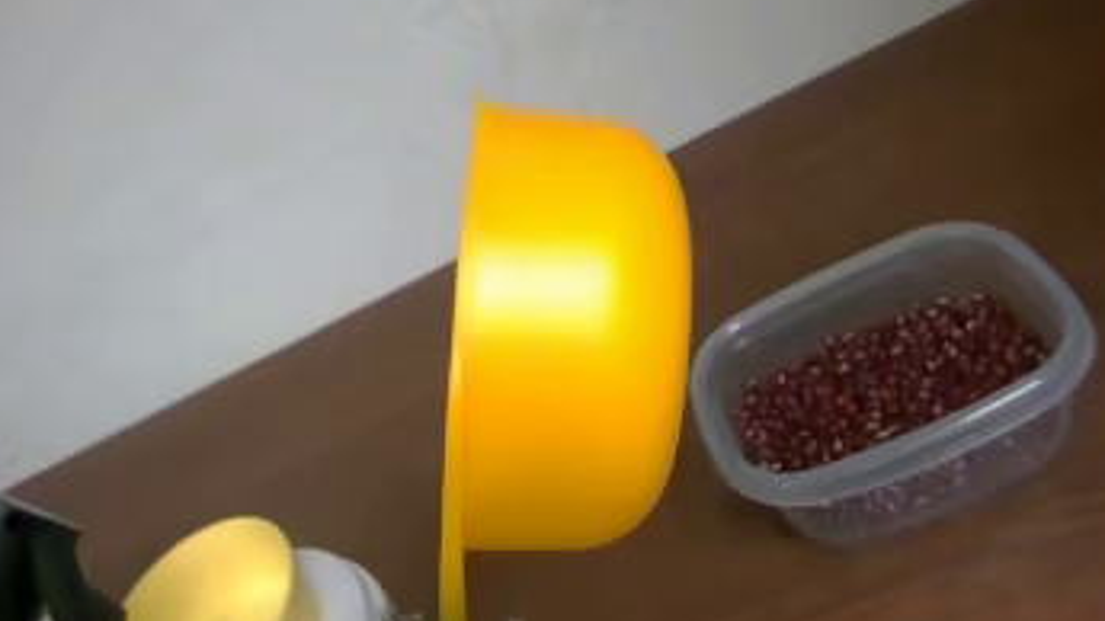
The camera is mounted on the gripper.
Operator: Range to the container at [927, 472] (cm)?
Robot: ~42.8 cm.
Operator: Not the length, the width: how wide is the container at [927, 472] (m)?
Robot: ~0.160 m.
